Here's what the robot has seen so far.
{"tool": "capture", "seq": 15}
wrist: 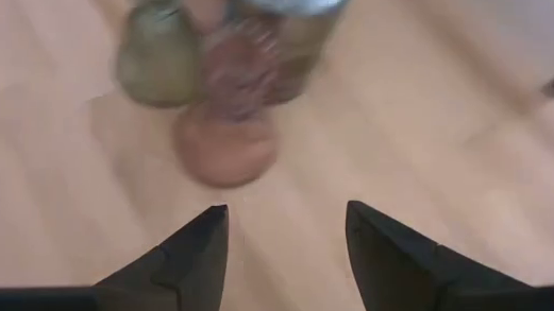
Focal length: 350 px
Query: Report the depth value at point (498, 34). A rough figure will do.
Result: ~32 centimeters
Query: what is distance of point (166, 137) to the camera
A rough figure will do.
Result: ~22 centimeters
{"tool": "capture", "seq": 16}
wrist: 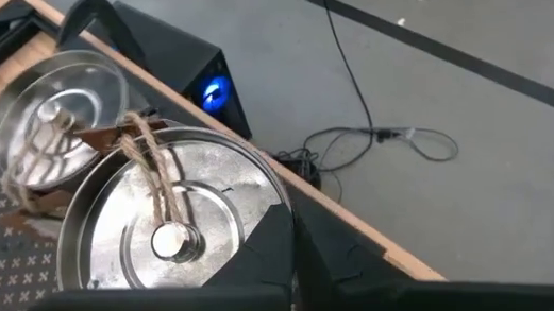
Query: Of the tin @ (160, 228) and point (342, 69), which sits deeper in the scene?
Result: point (342, 69)
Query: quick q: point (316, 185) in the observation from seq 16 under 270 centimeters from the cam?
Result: yes
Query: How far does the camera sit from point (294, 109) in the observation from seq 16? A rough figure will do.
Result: ~137 centimeters
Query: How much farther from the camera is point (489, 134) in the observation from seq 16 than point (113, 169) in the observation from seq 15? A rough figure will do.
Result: 101 centimeters
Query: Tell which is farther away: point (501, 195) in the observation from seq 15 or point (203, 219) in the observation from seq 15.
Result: point (501, 195) in the observation from seq 15
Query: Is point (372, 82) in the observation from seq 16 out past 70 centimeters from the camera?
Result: yes
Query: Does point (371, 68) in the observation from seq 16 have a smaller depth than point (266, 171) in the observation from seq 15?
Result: no
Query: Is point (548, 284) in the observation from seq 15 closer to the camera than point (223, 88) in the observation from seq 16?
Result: yes
